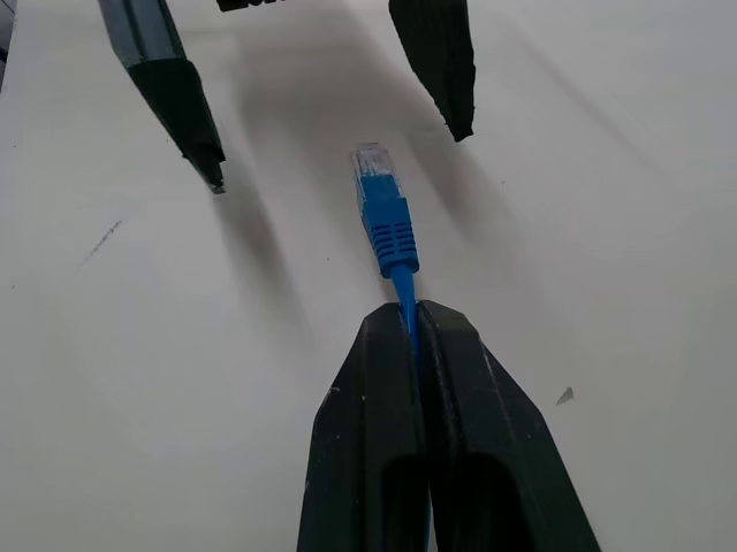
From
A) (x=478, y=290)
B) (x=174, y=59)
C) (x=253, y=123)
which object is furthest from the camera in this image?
(x=253, y=123)

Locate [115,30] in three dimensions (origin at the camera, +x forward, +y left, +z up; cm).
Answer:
(11.5, 6.3, 6.3)

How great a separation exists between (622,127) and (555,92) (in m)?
0.03

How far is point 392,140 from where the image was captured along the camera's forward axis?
18.0 cm

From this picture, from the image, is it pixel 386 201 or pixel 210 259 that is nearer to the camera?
pixel 386 201

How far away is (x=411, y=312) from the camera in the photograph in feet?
0.32

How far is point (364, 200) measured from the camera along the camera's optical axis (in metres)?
0.12

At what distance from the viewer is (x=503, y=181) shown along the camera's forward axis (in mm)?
172

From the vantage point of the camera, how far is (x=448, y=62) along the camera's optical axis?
0.435 ft

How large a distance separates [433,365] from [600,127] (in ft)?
0.56

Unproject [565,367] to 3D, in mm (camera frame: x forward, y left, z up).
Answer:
(133, -60, -27)

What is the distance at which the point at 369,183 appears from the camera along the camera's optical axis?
123 millimetres

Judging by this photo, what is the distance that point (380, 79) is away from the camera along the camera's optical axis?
0.652 ft

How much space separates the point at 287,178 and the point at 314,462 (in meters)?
0.13

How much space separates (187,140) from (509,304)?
10.5 centimetres

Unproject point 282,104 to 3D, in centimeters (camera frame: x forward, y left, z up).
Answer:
(18.9, 3.3, 7.2)

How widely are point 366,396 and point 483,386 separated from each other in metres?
0.02

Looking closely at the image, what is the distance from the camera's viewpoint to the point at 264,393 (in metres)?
0.12

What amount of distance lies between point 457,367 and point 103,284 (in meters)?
0.12

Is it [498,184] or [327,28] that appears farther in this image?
[327,28]

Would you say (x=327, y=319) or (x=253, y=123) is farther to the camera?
(x=253, y=123)

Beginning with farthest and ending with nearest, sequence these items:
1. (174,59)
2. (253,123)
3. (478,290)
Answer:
(253,123), (478,290), (174,59)

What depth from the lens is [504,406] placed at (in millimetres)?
64
